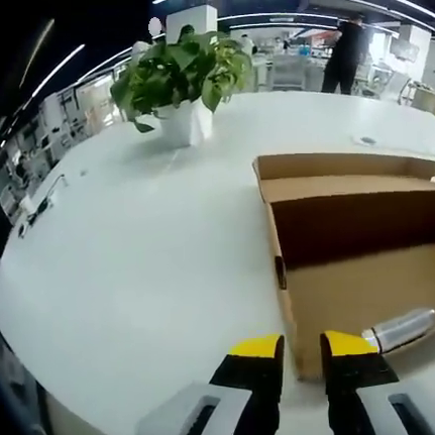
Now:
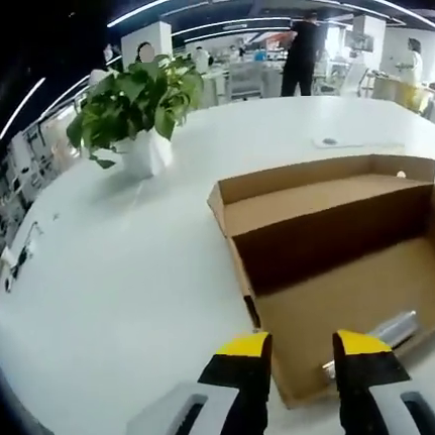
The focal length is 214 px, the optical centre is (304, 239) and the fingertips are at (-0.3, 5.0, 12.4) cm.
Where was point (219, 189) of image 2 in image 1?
[258, 163]
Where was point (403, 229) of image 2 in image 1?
[428, 232]
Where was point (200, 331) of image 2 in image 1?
[223, 303]
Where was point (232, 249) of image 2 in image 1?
[269, 215]
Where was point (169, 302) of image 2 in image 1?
[193, 266]
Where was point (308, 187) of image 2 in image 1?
[345, 176]
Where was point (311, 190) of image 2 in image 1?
[347, 178]
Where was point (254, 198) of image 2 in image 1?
[291, 178]
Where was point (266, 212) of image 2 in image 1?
[304, 189]
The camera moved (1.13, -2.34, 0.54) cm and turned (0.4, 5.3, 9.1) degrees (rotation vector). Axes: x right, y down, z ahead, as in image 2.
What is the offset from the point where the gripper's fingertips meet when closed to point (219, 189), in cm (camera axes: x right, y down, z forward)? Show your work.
Same point in image 1: (258, 163)
Lens distortion: small
Without the rotation = (258, 163) rotated by (-0.4, -5.3, -9.1) degrees = (225, 173)
Shift in y = 173 - 189 = -16 px
Pixels from centre = 173 - 239 = -66 px
Depth = (focal length · move down - pixels from centre · move ahead) / shift = (214 · (-2.34) - (-66) · 0.54) / (-16) = (-500.76 - (-35.64)) / (-16) = -465.12 / (-16) = 29.1 cm
Right of the camera ≈ -12.5 cm
Down from the camera ≈ -7.4 cm
From the fingertips = (right, down, depth) - fingertips = (-12.5, -7.4, 29.1) - (-0.3, 5.0, 12.4) = (-12.2, -12.4, 16.7) cm
Between the fingers? no
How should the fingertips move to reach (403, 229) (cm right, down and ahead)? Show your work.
Same point in image 1: (428, 232)
Lens distortion: too large to triangulate
Estimated depth ≈ 30.8 cm
Right of the camera ≈ 15.4 cm
Down from the camera ≈ -1.6 cm
From the fingertips = (right, down, depth) - fingertips = (15.4, -1.6, 30.8) - (-0.3, 5.0, 12.4) = (15.7, -6.6, 18.4) cm
Between the fingers? no
